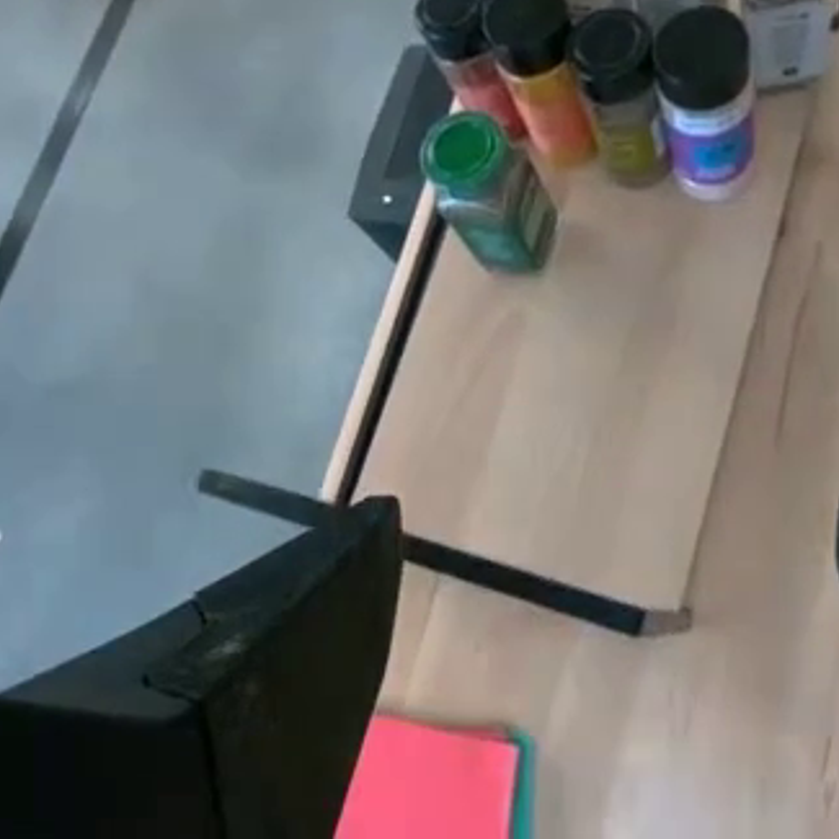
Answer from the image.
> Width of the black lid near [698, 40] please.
Width-wise, the black lid near [698, 40] comes in at 4.3 cm.
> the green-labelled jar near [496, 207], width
The physical width of the green-labelled jar near [496, 207] comes out to 5.3 cm.
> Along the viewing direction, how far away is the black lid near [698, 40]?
The distance from the camera to the black lid near [698, 40] is 39.3 cm.
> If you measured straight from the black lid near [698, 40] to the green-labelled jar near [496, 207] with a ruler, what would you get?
The estimated distance from the green-labelled jar near [496, 207] to the black lid near [698, 40] is 12.5 cm.
